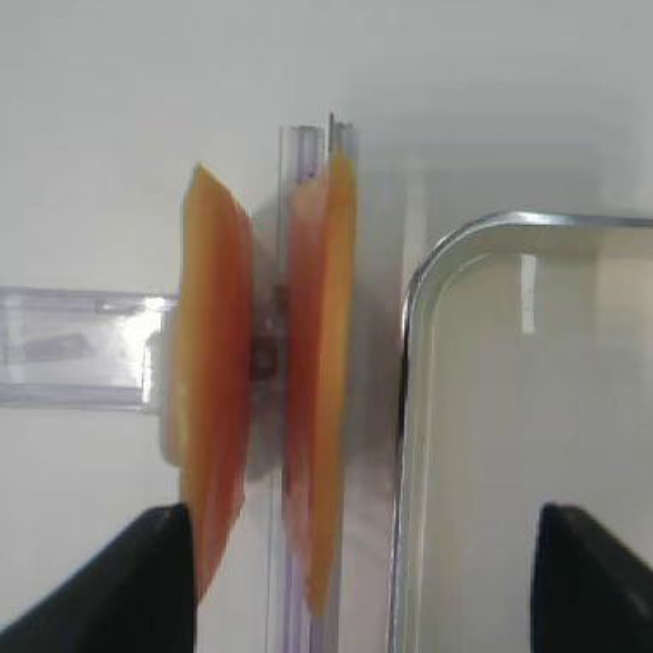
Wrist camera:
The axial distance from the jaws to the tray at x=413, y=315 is 13cm.
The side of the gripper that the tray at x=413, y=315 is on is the right.
